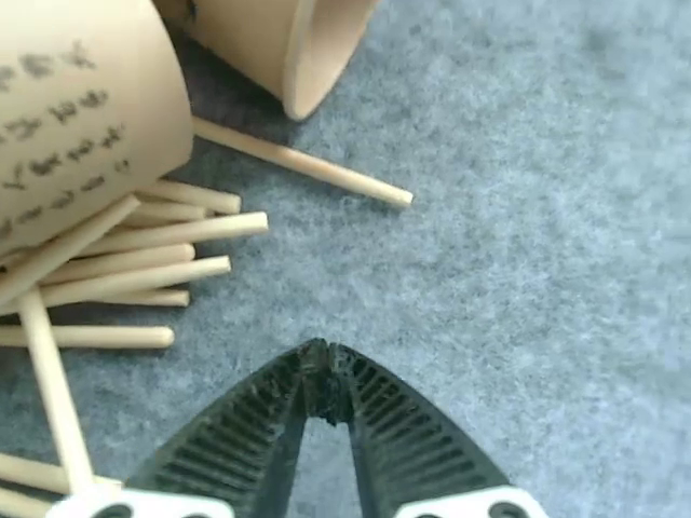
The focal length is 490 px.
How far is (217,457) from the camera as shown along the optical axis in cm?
8.6

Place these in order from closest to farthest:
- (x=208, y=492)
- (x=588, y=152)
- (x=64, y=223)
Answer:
(x=208, y=492) → (x=64, y=223) → (x=588, y=152)

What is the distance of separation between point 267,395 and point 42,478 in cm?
7.1

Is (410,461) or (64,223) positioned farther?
(64,223)

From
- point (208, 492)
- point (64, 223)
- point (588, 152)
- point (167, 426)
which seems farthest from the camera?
point (588, 152)

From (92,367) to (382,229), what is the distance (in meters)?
0.093

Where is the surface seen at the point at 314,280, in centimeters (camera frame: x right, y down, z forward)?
(-1.3, 0.6, 14.6)

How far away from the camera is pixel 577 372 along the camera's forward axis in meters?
0.145

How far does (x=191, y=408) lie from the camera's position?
0.451 ft

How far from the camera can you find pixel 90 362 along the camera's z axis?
138mm

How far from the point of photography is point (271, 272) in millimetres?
146

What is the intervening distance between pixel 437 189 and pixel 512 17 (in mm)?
67

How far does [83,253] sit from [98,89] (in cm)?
5.6

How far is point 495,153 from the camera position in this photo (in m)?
0.157

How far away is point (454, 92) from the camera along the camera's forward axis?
0.524ft

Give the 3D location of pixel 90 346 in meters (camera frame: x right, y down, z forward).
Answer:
(-0.076, 0.025, 0.139)

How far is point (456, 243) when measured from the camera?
0.494 feet

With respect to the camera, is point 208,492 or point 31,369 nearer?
point 208,492

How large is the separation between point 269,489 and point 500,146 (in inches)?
4.79

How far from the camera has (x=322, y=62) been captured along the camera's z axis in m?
0.148

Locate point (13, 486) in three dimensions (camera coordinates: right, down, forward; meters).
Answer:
(-0.093, 0.061, 0.130)

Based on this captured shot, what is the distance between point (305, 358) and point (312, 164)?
60 mm
